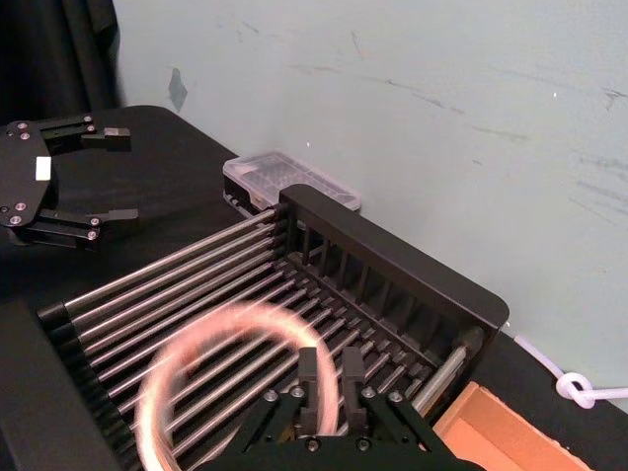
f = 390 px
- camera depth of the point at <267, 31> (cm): 46
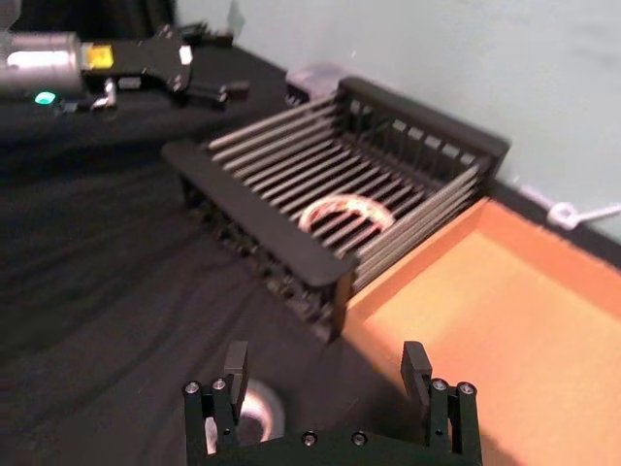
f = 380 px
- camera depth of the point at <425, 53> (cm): 48
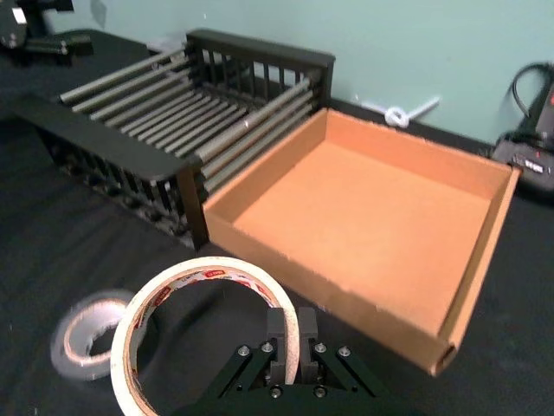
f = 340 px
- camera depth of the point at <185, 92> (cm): 48
